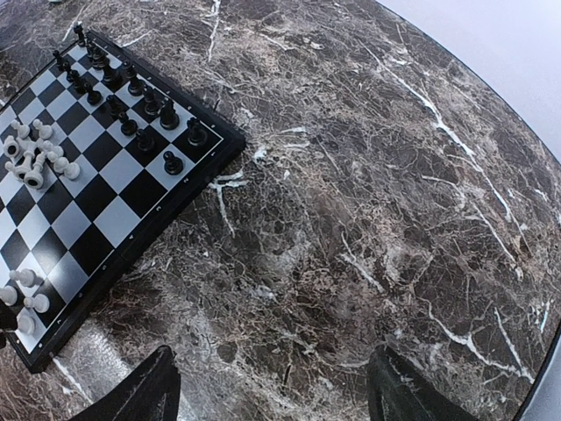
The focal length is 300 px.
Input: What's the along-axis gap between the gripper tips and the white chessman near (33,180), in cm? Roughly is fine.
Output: 15 cm
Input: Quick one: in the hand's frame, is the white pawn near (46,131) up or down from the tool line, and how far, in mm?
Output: up: 58 mm
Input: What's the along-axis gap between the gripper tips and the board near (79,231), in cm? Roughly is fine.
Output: 12 cm
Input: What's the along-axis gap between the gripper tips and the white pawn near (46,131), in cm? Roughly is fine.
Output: 18 cm
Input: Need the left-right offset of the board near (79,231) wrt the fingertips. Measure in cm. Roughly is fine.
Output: left: 16 cm
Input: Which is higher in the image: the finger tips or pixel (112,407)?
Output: the finger tips
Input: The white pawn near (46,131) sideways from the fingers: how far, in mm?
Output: left: 228 mm
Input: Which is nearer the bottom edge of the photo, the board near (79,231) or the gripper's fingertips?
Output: the gripper's fingertips
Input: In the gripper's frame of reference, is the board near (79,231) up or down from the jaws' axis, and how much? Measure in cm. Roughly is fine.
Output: down: 2 cm
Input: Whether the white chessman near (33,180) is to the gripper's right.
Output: no
